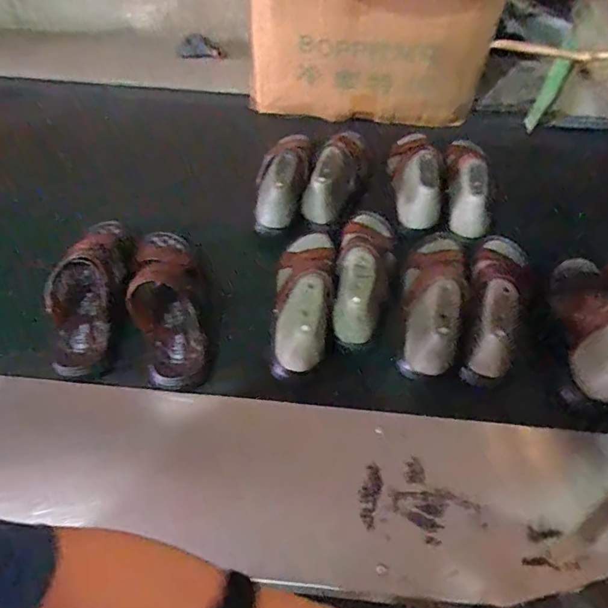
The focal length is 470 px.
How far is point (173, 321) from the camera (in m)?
0.681
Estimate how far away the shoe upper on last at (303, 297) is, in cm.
73.1
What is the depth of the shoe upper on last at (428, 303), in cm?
74.0
